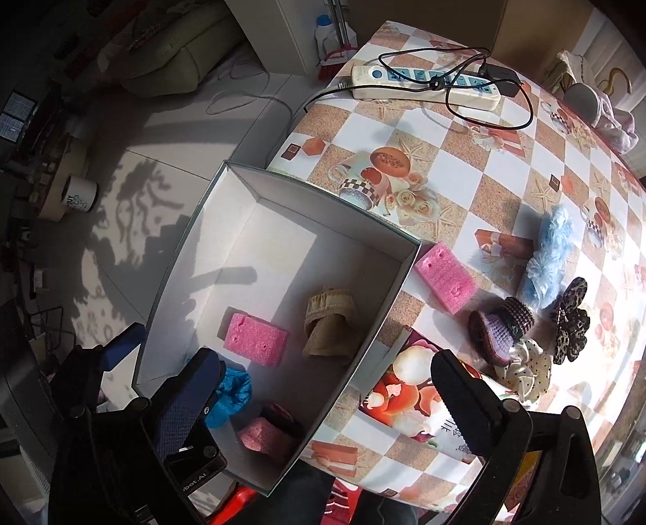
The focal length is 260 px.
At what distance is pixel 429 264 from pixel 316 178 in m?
0.17

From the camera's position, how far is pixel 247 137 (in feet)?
3.31

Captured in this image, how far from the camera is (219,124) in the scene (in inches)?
41.73

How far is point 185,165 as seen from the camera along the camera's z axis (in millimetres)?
1070

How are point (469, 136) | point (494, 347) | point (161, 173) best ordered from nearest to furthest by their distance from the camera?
point (494, 347) → point (469, 136) → point (161, 173)

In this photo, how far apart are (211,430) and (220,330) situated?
5.20 inches

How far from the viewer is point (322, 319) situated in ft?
0.79

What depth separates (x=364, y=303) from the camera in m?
0.28

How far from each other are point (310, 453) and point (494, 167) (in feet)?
1.48

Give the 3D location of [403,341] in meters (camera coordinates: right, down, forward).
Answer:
(0.075, 0.074, 0.223)

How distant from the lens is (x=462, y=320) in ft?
0.84

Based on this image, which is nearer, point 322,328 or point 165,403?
point 165,403

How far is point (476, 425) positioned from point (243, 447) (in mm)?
278

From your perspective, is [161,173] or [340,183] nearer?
[340,183]

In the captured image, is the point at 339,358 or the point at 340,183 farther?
the point at 340,183

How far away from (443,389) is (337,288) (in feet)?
0.66

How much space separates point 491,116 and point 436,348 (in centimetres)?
34.5

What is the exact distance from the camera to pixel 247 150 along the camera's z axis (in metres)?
1.00

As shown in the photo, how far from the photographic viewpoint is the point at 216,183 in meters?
0.23

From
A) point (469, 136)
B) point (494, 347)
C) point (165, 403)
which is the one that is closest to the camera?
point (165, 403)

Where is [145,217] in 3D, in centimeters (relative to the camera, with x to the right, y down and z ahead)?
(-93.2, -25.1, 109.6)

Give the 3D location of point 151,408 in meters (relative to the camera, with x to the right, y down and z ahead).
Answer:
(-0.057, 0.047, 0.060)

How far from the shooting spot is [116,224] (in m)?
1.16
